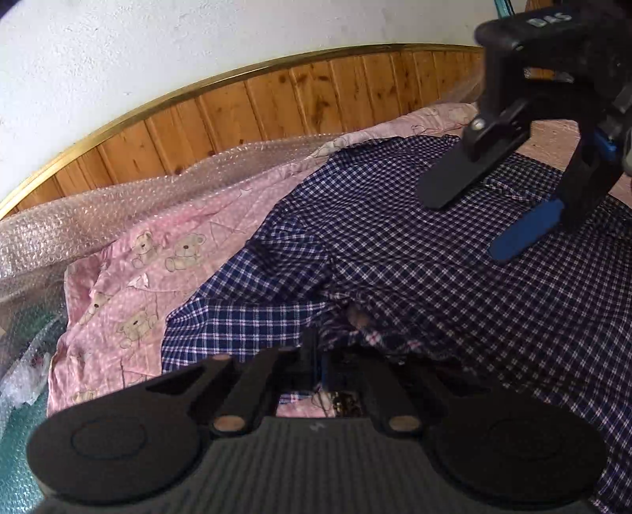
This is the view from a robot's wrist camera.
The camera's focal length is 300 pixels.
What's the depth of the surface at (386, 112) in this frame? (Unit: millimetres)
about 592 millimetres
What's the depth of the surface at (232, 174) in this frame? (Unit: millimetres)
about 476 millimetres
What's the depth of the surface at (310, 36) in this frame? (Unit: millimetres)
about 455 millimetres
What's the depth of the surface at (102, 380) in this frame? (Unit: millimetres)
about 224 millimetres
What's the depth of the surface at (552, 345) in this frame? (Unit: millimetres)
about 152 millimetres
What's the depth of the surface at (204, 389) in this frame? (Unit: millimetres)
about 71 millimetres
